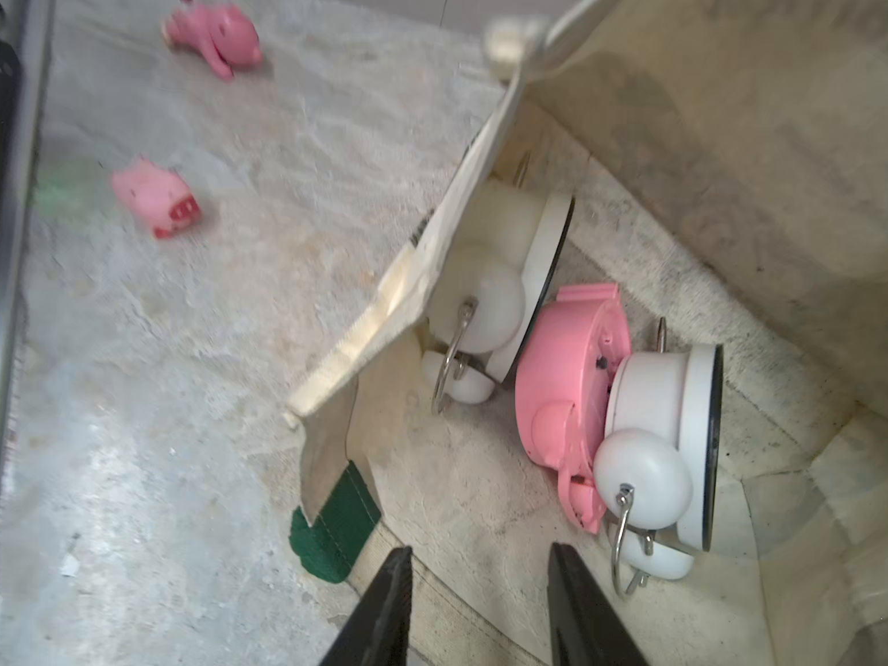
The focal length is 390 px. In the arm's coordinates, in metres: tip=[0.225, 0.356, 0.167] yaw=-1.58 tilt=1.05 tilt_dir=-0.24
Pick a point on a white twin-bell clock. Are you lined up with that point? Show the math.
White twin-bell clock: pixel (663, 406)
Spot straight below the gripper: (384, 574)
Error right in the picture: about 0.128 m
Error up in the picture: about 0.077 m
Picture right, in the arm's axes = (cos(yaw), sin(yaw)) = (cos(-1.58), sin(-1.58)) = (-0.009, -1.000)
Picture up, in the arm's axes = (-sin(yaw), cos(yaw)) = (1.000, -0.009)
Move = error right * picture right + error up * picture up = 0.128 * (-0.009, -1.000) + 0.077 * (1.000, -0.009) = (0.076, -0.129) m
Target = tip + move = (0.225, 0.356) + (0.076, -0.129) = (0.301, 0.227) m
Length of the move = sqrt(0.076^2 + (-0.129)^2) = 0.150 m
Lined up (within 0.02 m)? 0.150 >= 0.02, so no
